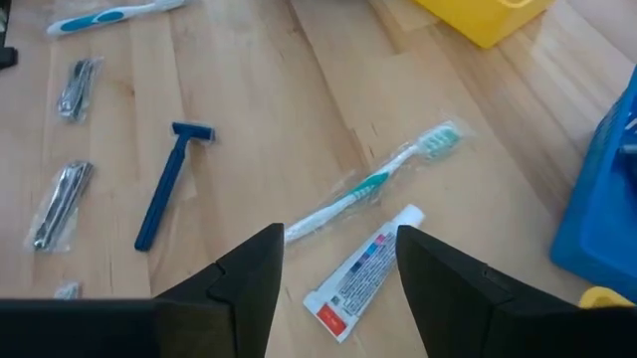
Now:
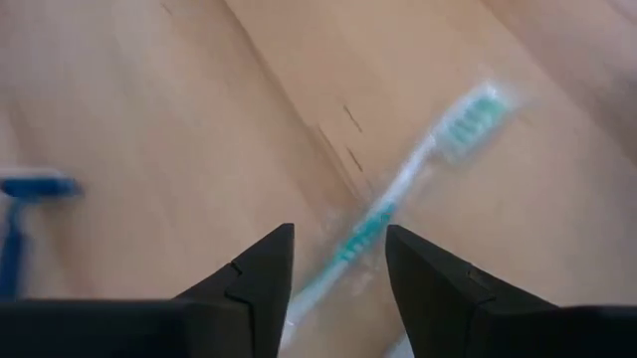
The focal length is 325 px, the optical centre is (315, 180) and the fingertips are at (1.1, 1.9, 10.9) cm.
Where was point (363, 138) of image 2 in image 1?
[377, 139]
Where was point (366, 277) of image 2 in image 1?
[363, 207]
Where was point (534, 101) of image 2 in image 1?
[479, 138]
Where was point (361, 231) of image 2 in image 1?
[366, 183]
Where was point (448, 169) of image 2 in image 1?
[421, 163]
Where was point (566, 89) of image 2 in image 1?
[497, 135]
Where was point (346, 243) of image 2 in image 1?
[356, 187]
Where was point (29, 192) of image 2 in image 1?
[188, 132]
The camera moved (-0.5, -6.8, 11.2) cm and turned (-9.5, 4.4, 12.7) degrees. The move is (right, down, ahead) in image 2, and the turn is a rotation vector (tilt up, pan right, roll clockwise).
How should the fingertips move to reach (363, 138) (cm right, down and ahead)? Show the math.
Match in image 1: (377, 139)
Lens distortion: small
Without the rotation = (377, 139) rotated by (9.5, -4.4, -12.7) degrees = (337, 73)
Disparity in y = 73 - 138 = -65 px
Pixels from centre = 73 - 180 = -107 px
Depth = (focal length * move down - pixels from centre * move ahead) / disparity = (325 * (-6.8) - (-107) * 11.2) / (-65) = (-2210 - (-1198.4)) / (-65) = -1011.6 / (-65) = 15.6 cm
Right of the camera = (x - centre x) * depth / focal length = (363 - 315) * 15.6 / 325 = 2.3 cm
Down from the camera = (y - centre y) * depth / focal length = (138 - 180) * 15.6 / 325 = -2.0 cm
From the fingertips = (right, down, depth) - fingertips = (2.3, -2.0, 15.6) - (1.1, 1.9, 10.9) = (1.2, -3.9, 4.7) cm
Is that point where the fingertips would close? no
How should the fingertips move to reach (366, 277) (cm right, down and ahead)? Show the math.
Match in image 1: (363, 207)
Lens distortion: small
Without the rotation = (363, 207) rotated by (9.5, -4.4, -12.7) degrees = (337, 145)
Disparity in y = 145 - 277 = -132 px
Pixels from centre = 145 - 180 = -35 px
Depth = (focal length * move down - pixels from centre * move ahead) / disparity = (325 * (-6.8) - (-35) * 11.2) / (-132) = (-2210 - (-392)) / (-132) = -1818 / (-132) = 13.8 cm
Right of the camera = (x - centre x) * depth / focal length = (366 - 315) * 13.8 / 325 = 2.2 cm
Down from the camera = (y - centre y) * depth / focal length = (277 - 180) * 13.8 / 325 = 4.1 cm
From the fingertips = (right, down, depth) - fingertips = (2.2, 4.1, 13.8) - (1.1, 1.9, 10.9) = (1.1, 2.2, 2.9) cm
Is that point where the fingertips would close? no
